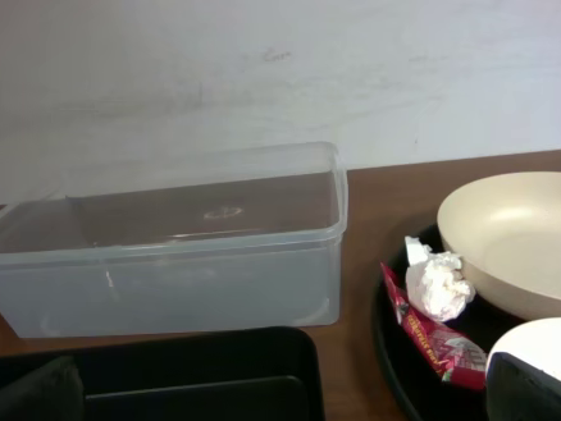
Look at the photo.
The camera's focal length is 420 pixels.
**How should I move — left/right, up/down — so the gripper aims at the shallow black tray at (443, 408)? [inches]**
Right: 3.9 inches, then down: 5.6 inches.

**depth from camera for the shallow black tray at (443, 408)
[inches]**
10.2 inches.

